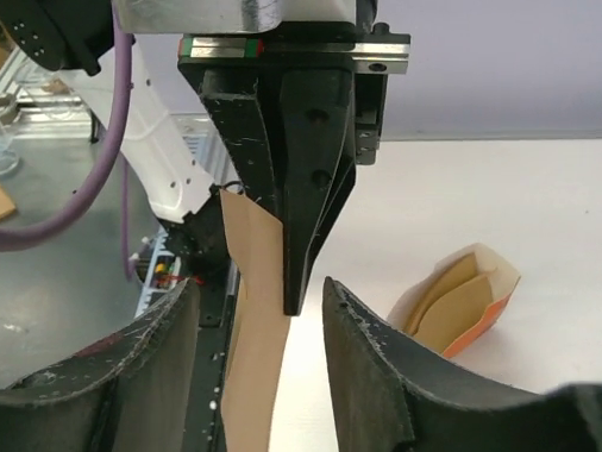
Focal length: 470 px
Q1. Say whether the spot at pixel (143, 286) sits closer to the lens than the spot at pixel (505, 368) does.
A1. Nope

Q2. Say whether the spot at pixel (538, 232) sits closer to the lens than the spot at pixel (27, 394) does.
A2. Nope

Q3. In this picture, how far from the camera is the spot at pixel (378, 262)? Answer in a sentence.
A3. It's about 643 millimetres away.

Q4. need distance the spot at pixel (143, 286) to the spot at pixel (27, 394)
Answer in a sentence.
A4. My estimate is 612 millimetres.

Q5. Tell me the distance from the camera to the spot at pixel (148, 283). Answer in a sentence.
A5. The camera is 643 millimetres from the spot at pixel (148, 283).

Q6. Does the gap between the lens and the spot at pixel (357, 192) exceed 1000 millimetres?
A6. Nope

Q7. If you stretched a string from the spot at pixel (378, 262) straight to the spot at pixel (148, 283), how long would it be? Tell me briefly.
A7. approx 322 millimetres

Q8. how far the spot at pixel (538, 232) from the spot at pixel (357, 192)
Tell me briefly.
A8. Estimated: 254 millimetres.

